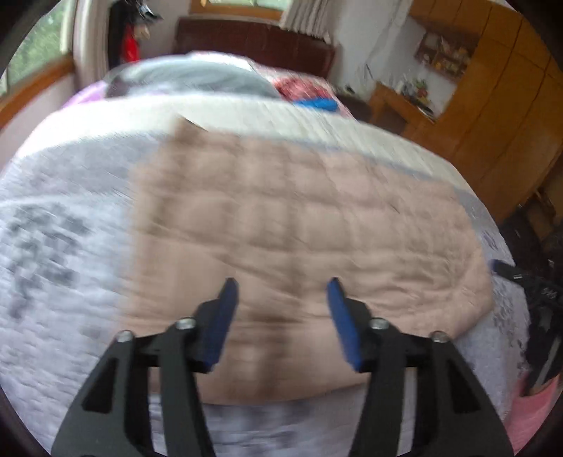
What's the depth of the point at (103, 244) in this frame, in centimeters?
Maybe 16.2 centimeters.
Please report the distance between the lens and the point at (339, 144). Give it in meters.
Around 0.398 meters.
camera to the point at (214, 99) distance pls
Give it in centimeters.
It's roughly 39.6 centimeters from the lens.
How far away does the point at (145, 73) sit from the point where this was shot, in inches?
Maybe 19.1 inches.
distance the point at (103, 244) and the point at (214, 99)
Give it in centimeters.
That's roughly 38.8 centimeters.
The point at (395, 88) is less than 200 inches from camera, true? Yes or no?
yes
